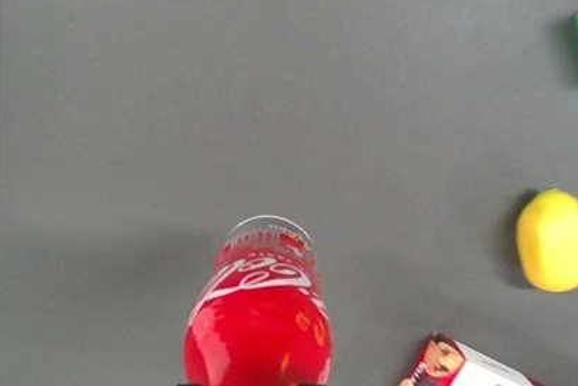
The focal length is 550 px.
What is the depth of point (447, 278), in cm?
47.1
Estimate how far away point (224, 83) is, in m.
0.430
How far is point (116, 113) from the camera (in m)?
0.433
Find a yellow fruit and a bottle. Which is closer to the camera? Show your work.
Yellow fruit: at (554, 229), depth ≈ 41.8 cm
Bottle: at (257, 346), depth ≈ 16.8 cm
Depths: 16.8 < 41.8
Answer: bottle
